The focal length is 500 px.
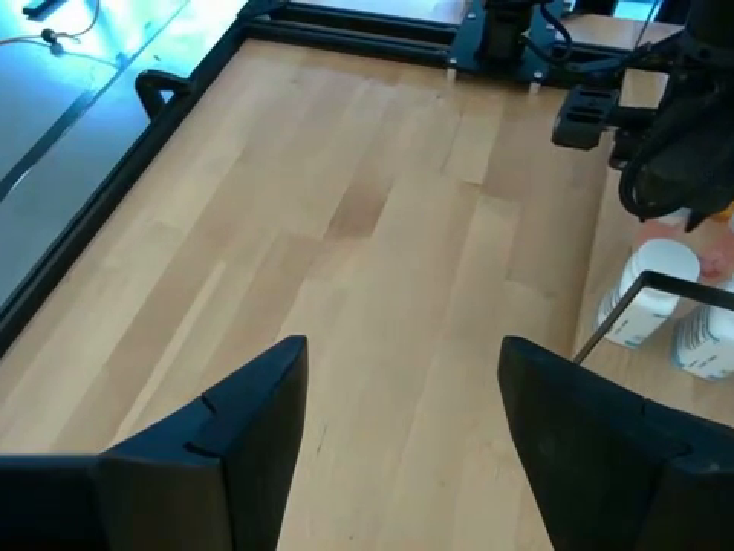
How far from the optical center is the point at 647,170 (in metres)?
0.301

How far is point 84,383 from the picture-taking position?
17.23 inches

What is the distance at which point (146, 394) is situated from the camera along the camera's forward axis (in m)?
0.430

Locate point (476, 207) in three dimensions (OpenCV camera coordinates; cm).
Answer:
(11.7, -7.3, 53.4)

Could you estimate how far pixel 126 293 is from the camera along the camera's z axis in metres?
0.488

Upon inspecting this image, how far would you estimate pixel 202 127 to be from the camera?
620mm

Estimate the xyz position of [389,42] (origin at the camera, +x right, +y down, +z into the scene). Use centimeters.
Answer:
(3.0, -32.2, 68.5)

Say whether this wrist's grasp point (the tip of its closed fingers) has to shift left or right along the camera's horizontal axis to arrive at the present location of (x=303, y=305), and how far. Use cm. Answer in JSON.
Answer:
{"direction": "left", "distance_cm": 6.9}

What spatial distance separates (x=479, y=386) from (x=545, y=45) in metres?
0.465

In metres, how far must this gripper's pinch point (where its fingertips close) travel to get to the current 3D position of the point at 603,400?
0.044

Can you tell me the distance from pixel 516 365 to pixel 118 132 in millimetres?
2135

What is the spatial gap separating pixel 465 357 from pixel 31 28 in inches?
111.56

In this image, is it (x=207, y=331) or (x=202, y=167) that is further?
(x=202, y=167)

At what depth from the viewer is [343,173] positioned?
1.862ft

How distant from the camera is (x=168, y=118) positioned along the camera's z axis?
0.611 metres

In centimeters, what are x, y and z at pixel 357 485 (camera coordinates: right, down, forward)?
(-0.8, 16.5, 38.5)

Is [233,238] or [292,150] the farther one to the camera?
[292,150]

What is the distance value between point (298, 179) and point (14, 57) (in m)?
2.398

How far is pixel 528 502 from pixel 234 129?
0.518 m

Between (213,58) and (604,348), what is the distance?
0.599 m

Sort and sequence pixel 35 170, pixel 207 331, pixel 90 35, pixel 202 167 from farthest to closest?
pixel 90 35
pixel 35 170
pixel 202 167
pixel 207 331

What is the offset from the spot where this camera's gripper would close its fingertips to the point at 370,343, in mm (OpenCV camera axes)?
(-5, 42, 341)

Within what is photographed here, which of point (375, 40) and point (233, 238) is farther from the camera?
point (375, 40)

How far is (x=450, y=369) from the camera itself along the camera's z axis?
1.425ft

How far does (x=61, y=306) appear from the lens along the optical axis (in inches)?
18.96

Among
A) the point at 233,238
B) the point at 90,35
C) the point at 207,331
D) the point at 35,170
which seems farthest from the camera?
the point at 90,35

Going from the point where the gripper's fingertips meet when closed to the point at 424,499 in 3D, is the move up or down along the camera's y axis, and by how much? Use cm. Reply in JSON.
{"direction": "down", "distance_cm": 15.2}
